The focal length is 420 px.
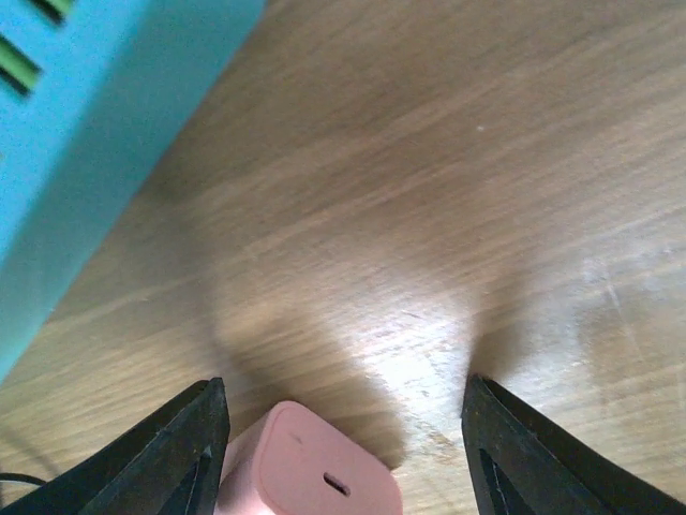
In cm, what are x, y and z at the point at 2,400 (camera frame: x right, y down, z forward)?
(-9.6, 4.0, 11.7)

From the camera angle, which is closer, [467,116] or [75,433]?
[467,116]

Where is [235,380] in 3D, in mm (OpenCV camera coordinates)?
(-27, 29, 102)

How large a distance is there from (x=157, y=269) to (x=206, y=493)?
0.150 feet

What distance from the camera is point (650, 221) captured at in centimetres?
7.2

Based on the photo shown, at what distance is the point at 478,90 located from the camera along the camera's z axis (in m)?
0.066

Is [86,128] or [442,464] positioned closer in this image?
[86,128]

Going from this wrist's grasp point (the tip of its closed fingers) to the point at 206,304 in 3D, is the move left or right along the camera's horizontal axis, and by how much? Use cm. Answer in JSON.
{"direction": "left", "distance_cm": 3.1}

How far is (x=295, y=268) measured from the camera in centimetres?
8.5

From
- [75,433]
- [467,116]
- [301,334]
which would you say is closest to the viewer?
[467,116]

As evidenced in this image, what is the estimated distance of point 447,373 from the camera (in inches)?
3.66

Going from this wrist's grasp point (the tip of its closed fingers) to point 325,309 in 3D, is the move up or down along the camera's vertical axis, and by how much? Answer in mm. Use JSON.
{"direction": "up", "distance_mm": 22}

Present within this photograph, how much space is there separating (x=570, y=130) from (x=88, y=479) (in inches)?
3.38

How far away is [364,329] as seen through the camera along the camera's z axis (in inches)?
3.55

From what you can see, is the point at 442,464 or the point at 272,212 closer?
the point at 272,212

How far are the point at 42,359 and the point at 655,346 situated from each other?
5.62 inches

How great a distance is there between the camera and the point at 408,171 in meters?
0.073

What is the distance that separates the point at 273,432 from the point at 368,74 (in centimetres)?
7.4

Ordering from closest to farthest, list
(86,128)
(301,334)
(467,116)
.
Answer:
(86,128) → (467,116) → (301,334)

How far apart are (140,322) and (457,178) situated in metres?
0.077

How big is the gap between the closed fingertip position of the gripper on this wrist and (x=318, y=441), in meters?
0.012

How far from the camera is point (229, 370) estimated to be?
10.1 cm

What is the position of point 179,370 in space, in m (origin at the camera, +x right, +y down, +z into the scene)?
(-0.041, 0.027, 0.103)

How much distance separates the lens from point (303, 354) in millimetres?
95

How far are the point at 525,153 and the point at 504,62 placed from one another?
0.015 meters

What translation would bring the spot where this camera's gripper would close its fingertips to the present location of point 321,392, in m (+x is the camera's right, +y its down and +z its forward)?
(-0.006, -0.001, 0.004)

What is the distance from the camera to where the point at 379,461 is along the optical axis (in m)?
0.108
